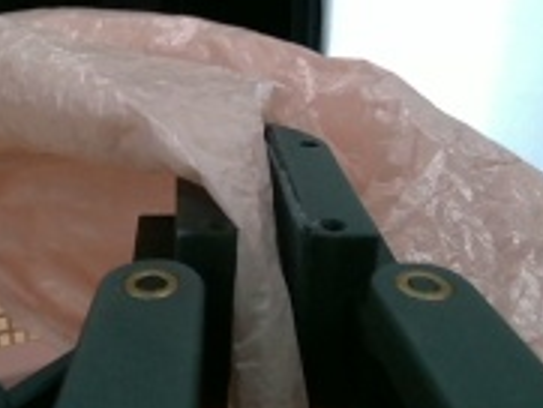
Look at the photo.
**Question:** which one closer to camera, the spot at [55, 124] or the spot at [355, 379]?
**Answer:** the spot at [355, 379]

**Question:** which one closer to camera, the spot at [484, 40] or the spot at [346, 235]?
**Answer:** the spot at [346, 235]

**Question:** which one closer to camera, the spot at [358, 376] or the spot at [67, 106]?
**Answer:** the spot at [358, 376]

